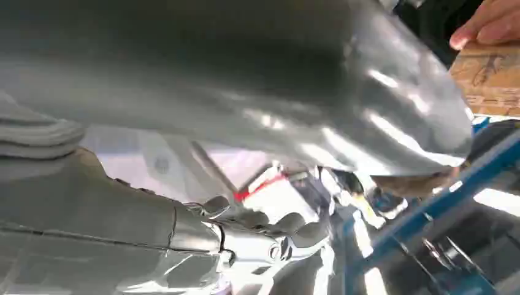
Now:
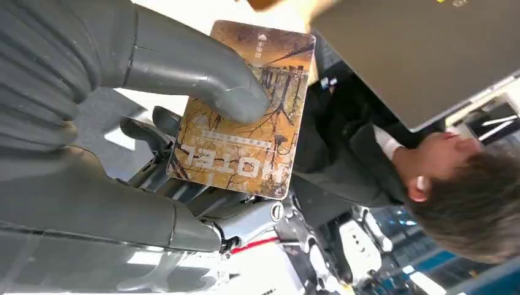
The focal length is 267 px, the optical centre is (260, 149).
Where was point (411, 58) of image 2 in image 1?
out of view
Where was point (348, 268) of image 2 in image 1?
[358, 180]
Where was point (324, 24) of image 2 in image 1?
out of view
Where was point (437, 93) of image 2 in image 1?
out of view
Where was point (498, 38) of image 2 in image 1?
out of view
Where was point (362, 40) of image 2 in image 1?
out of view
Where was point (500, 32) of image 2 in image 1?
out of view
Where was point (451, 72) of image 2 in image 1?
out of view
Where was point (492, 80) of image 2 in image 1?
out of view
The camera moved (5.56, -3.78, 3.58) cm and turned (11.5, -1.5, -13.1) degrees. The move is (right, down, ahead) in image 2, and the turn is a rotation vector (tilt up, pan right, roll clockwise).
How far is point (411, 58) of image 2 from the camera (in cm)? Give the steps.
Same point in image 1: out of view, so can't triangulate
Estimated depth ≈ 33.0 cm
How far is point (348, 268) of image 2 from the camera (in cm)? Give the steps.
Same point in image 1: (358, 180)
Lens distortion: small
With the camera's turn undone = (358, 180) rotated by (-11.5, 1.5, 13.1) degrees = (355, 261)
Disparity in x = 355 - 348 = 7 px, too small to triangulate
Estimated depth ≈ 180.8 cm
